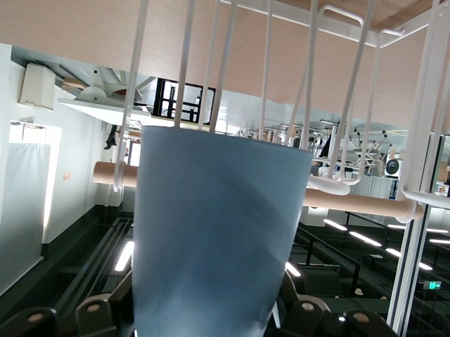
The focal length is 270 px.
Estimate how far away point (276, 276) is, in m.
0.12
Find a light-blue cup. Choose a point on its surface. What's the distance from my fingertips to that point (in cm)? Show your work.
Where the fingertips would meet: pixel (210, 274), depth ≈ 16.4 cm
Light-blue cup: pixel (219, 198), depth ≈ 9.8 cm
Ahead = object depth - fingertip depth = 9.8 - 16.4 = -6.6 cm
Right of the fingertips ≈ 0.8 cm
Down from the fingertips ≈ -5.3 cm
Total distance = √(ahead² + right² + down²) = √((-6.6)² + 0.8² + (-5.3)²) = 8.5 cm
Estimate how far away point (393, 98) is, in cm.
49.0
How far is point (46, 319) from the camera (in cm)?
10.4
